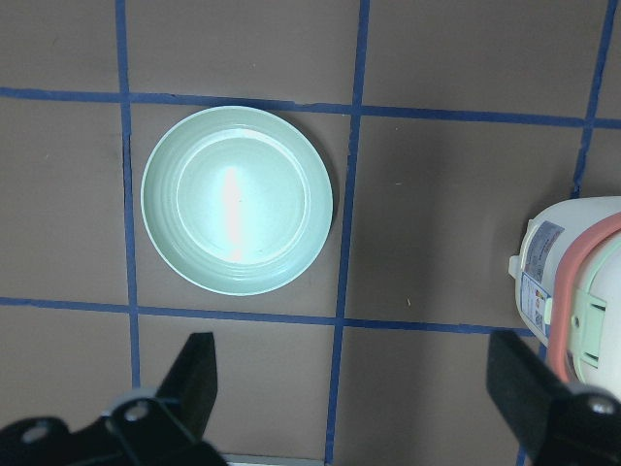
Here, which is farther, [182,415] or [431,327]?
[431,327]

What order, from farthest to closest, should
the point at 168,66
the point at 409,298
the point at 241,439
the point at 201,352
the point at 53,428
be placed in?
the point at 241,439 > the point at 409,298 > the point at 168,66 > the point at 201,352 > the point at 53,428

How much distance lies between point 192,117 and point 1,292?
0.31 metres

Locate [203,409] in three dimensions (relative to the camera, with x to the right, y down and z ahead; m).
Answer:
(-0.031, 0.050, 0.126)

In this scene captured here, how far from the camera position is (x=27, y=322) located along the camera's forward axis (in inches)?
20.64

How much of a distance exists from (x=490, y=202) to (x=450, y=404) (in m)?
0.24

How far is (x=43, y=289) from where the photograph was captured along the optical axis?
1.695 ft

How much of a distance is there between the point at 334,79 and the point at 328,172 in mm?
96

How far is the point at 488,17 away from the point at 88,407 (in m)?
0.63

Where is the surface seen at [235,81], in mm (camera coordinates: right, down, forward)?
(-83, -158, 470)

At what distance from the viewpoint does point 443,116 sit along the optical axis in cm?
47.2

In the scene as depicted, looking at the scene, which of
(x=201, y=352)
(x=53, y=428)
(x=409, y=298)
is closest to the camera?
(x=53, y=428)

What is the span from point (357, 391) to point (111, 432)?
46.4 cm

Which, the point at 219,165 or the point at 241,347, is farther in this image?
the point at 241,347

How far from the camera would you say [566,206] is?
44.8cm

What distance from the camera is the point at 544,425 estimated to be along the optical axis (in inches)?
4.27

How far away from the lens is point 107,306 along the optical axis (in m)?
0.52

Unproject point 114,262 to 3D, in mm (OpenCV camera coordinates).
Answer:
(-227, 35, 509)

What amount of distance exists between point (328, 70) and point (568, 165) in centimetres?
27.3

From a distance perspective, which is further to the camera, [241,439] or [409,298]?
[241,439]

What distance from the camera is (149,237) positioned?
0.50m

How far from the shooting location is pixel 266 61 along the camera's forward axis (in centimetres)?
46.5

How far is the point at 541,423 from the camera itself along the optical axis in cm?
11.0
